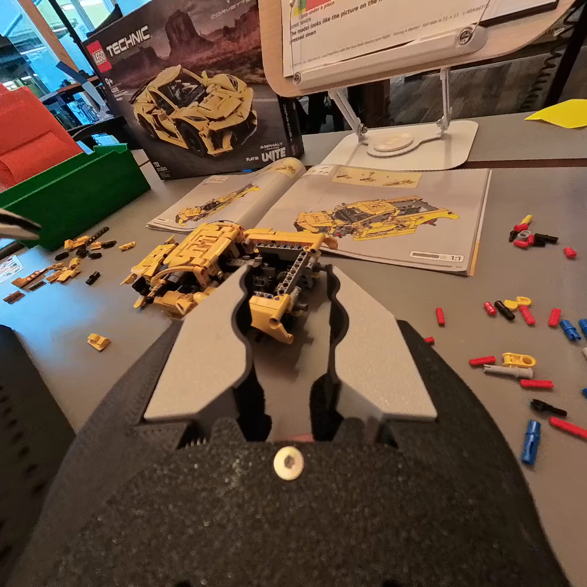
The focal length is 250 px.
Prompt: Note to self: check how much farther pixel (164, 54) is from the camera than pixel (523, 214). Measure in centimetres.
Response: 17.9

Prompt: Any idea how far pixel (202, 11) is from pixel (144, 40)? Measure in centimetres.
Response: 13.2

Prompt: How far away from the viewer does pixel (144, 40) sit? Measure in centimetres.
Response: 42.3

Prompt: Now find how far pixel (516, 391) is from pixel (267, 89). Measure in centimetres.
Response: 50.8

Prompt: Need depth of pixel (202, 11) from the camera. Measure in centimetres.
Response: 36.8

